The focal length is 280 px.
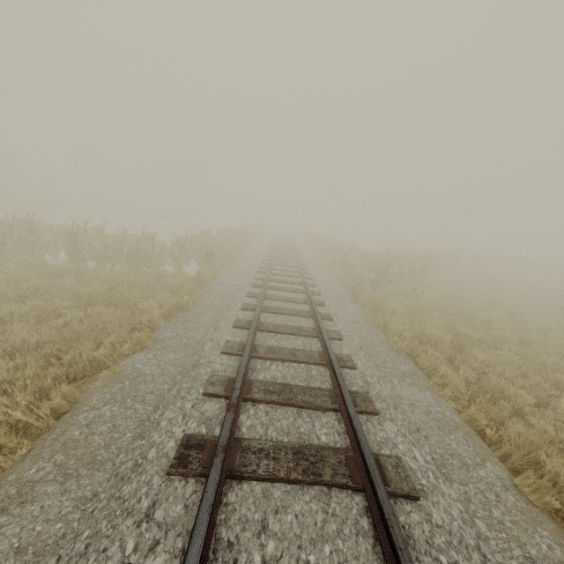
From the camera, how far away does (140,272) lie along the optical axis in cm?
1103

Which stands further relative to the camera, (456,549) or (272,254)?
(272,254)

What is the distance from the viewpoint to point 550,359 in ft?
24.5

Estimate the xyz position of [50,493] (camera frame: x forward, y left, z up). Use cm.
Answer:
(259, 212, -194)

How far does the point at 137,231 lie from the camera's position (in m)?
32.2

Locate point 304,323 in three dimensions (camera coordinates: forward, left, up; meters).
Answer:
(7.12, -0.57, -1.06)

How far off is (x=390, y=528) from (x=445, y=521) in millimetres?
779

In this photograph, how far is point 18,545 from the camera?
2.18 m

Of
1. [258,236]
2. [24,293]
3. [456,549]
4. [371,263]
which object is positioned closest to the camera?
[456,549]

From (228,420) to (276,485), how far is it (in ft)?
2.69

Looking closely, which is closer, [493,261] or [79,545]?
[79,545]

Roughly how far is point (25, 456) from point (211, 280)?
337 inches

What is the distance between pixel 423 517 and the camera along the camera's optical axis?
2648 mm

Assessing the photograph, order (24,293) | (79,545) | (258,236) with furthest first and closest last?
(258,236), (24,293), (79,545)

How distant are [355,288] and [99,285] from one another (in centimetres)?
840

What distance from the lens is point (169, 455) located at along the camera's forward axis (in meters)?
2.96

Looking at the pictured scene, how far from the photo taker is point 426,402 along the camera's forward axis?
474cm

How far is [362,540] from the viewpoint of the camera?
2.38m

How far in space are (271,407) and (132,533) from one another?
1974 millimetres

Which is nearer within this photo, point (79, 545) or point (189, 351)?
point (79, 545)

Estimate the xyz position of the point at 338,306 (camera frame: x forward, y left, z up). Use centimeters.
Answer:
(955, -192, -82)

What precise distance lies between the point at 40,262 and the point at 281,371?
34.0 ft
